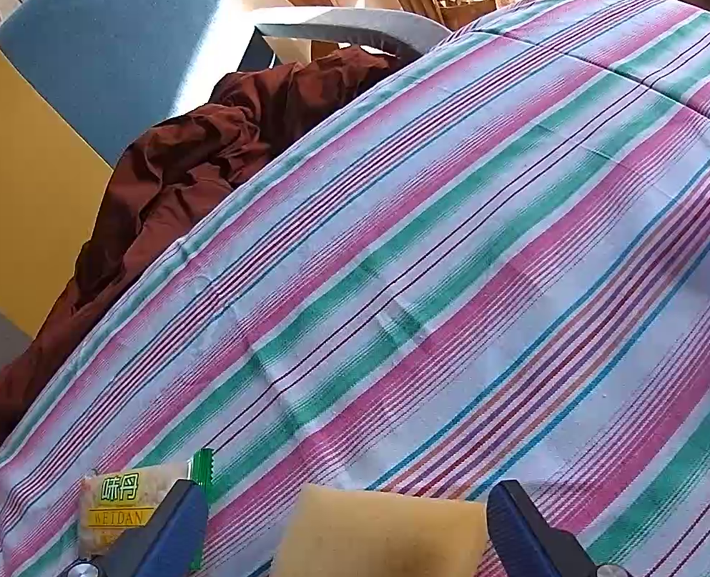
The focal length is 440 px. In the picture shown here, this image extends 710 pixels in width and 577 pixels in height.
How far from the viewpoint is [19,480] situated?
0.871ft

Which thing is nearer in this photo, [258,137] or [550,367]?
[550,367]

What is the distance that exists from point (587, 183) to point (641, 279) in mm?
69

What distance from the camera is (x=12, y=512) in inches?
9.92

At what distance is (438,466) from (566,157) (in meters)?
0.190

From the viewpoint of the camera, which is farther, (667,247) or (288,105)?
(288,105)

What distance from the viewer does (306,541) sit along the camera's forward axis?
0.435 feet

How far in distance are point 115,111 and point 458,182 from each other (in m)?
0.702

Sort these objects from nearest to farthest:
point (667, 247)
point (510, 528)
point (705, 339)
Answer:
point (510, 528) < point (705, 339) < point (667, 247)

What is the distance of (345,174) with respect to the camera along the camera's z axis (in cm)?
29.8

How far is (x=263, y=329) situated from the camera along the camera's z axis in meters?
0.246

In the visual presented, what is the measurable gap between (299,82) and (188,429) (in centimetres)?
40.3

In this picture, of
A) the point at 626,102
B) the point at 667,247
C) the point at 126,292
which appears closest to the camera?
the point at 667,247

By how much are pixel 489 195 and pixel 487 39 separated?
21.4cm

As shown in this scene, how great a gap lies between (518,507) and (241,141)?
1.615ft

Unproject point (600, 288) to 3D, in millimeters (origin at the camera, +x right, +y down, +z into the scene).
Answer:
(113, -4, 181)

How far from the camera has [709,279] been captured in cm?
15.8

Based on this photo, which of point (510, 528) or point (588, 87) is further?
point (588, 87)

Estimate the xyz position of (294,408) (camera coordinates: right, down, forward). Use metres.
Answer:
(-0.030, 0.059, 0.209)

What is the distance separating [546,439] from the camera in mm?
154

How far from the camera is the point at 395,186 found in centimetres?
27.0

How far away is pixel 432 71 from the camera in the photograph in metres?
0.339

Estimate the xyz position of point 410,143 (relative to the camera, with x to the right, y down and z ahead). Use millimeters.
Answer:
(38, -101, 292)
